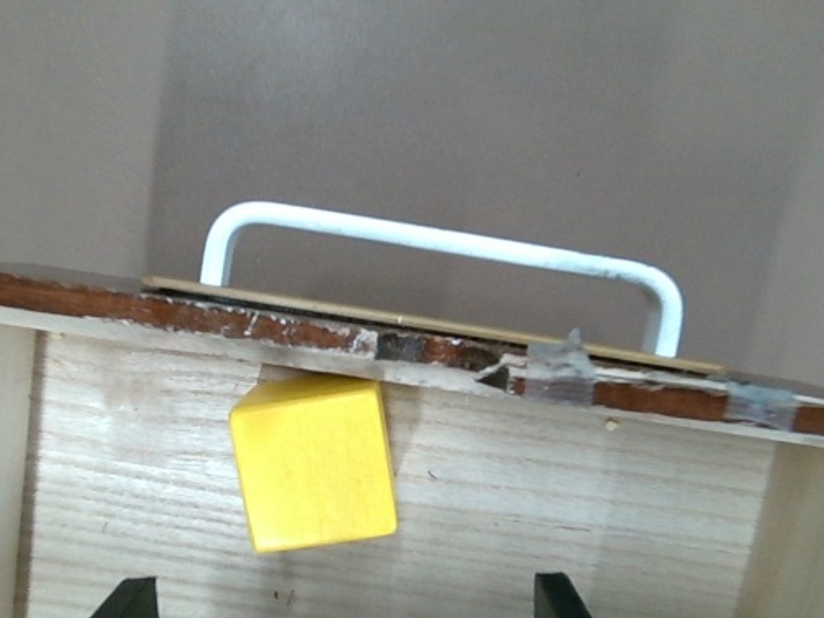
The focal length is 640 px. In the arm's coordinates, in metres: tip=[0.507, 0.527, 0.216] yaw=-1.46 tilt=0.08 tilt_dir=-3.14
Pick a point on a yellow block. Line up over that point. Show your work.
Yellow block: pixel (309, 435)
Where the gripper would land: (355, 510)
Gap right in the image ≈ -0.014 m
Gap up in the image ≈ 0.026 m
Image right, in the arm's axes = (cos(yaw), sin(yaw)) = (cos(-1.46), sin(-1.46)) = (0.111, -0.994)
Image up, in the arm's axes = (-sin(yaw), cos(yaw)) = (0.994, 0.111)
Move = gap right × image right + gap up × image up = -0.014 × (0.111, -0.994) + 0.026 × (0.994, 0.111) = (0.024, 0.017) m
New position = tip + move = (0.507, 0.527) + (0.024, 0.017) = (0.531, 0.544) m
Distance to move = √(0.024² + 0.017²) = 0.029 m
Lined up before moving (within 0.02 m)? 0.029 ≥ 0.02, so no
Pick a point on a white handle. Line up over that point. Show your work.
White handle: pixel (258, 212)
Where the gripper would land: (355, 510)
Gap right in the image ≈ -0.032 m
Gap up in the image ≈ 0.096 m
Image right, in the arm's axes = (cos(yaw), sin(yaw)) = (cos(-1.46), sin(-1.46)) = (0.111, -0.994)
Image up, in the arm's axes = (-sin(yaw), cos(yaw)) = (0.994, 0.111)
Move = gap right × image right + gap up × image up = -0.032 × (0.111, -0.994) + 0.096 × (0.994, 0.111) = (0.092, 0.042) m
New position = tip + move = (0.507, 0.527) + (0.092, 0.042) = (0.599, 0.569) m
Distance to move = √(0.092² + 0.042²) = 0.101 m
Lined up before moving (within 0.02 m)? 0.101 ≥ 0.02, so no
